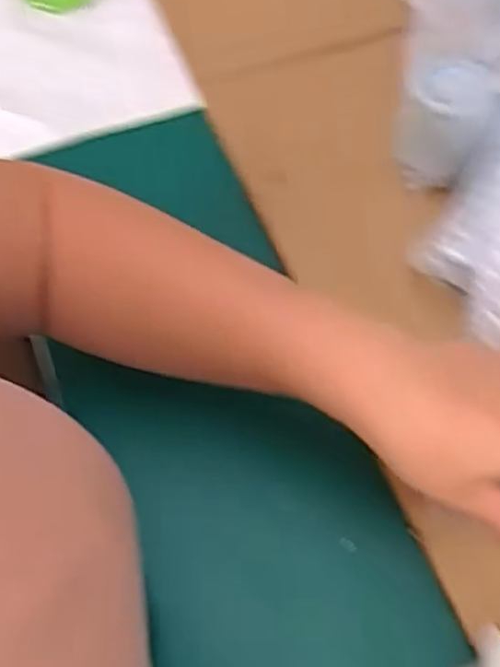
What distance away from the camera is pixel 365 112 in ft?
1.88

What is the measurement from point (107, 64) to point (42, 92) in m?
0.06

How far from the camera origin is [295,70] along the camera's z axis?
1.894 ft

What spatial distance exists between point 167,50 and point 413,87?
0.22 metres

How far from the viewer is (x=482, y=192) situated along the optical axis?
1.442 ft

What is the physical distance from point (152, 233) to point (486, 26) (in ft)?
0.96

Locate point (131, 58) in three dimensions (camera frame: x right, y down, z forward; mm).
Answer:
(-91, -214, 613)

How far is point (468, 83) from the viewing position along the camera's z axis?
477 mm

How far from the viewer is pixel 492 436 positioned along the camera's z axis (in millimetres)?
342

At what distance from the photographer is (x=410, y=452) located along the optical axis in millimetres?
357

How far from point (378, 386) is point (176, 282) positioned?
0.12 meters

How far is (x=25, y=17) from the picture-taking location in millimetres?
629

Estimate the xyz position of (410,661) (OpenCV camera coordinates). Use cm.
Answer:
(8.8, 17.9, 37.8)

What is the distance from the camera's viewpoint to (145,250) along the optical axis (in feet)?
1.27

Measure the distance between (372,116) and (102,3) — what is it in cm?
24.3

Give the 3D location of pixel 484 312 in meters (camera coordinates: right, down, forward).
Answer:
(0.143, -0.011, 0.435)

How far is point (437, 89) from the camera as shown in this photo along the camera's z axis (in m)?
0.49
